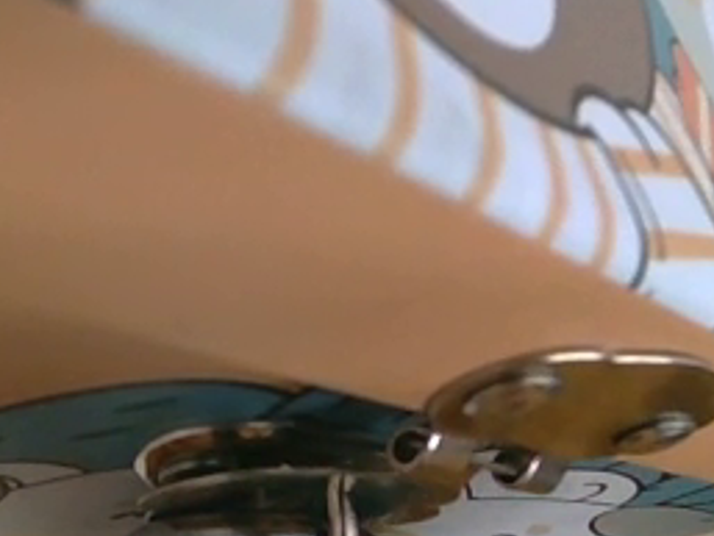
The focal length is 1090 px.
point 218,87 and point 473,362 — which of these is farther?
point 473,362

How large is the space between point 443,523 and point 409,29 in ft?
0.21

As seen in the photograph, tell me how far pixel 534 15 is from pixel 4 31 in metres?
0.03

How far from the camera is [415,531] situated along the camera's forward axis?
102mm

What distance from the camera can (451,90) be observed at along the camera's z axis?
1.80 inches

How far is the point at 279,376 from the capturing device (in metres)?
0.06

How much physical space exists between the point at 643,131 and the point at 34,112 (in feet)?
0.12

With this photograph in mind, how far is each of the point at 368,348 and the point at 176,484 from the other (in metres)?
0.03

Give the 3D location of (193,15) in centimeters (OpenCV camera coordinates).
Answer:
(-0.5, -0.8, 3.5)

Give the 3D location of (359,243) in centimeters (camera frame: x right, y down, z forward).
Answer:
(0.0, -0.1, 4.7)

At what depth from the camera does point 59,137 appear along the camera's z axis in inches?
1.52

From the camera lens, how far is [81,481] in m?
0.08

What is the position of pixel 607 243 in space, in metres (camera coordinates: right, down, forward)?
(0.011, -0.001, 0.051)

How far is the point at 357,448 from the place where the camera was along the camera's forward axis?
74 mm

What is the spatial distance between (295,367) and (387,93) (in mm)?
20

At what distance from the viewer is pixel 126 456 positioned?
0.07 meters

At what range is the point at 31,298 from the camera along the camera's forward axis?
0.165ft

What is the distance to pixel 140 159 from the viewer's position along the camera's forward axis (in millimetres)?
40
